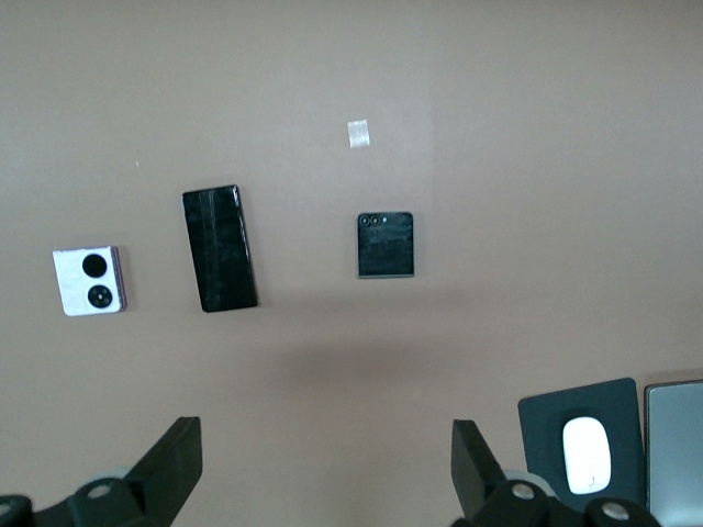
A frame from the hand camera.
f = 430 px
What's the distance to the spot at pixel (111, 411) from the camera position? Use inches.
22.7in
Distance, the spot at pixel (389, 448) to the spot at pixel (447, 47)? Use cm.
52.5cm
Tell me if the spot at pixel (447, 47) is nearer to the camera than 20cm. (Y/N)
N
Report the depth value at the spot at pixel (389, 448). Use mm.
586mm
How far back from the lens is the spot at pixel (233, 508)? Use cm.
59.9cm
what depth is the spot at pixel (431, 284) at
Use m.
0.554m
